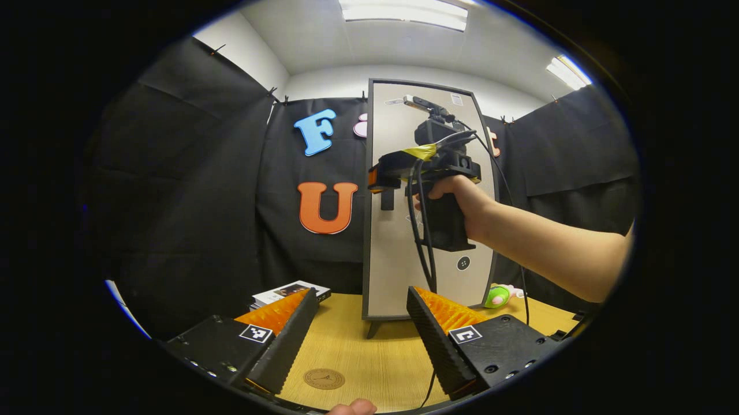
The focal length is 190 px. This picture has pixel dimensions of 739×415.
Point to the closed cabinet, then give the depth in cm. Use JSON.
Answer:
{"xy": [398, 276], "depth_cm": 43.9}

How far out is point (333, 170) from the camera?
37.92 inches

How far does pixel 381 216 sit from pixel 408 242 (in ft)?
0.33

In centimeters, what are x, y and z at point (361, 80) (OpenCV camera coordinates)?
(-5.6, -122.2, 119.4)

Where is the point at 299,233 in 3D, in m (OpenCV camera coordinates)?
(-0.342, 0.143, 0.869)

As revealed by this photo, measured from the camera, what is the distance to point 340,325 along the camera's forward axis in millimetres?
522

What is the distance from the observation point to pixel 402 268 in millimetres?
440

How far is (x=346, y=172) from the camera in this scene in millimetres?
966

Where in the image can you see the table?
(369, 357)

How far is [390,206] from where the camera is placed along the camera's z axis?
1.451 feet

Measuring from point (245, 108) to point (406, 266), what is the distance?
112.8cm

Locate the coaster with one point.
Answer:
(324, 378)

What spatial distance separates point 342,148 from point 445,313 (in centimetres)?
103.7

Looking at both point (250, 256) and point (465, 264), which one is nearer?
point (465, 264)

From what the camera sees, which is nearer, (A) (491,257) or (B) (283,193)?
(A) (491,257)

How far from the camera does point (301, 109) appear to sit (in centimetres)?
100.3

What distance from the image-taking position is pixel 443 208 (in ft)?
0.75

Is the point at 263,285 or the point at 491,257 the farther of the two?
the point at 263,285

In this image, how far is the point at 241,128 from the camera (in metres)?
0.70

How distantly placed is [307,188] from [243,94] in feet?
2.49
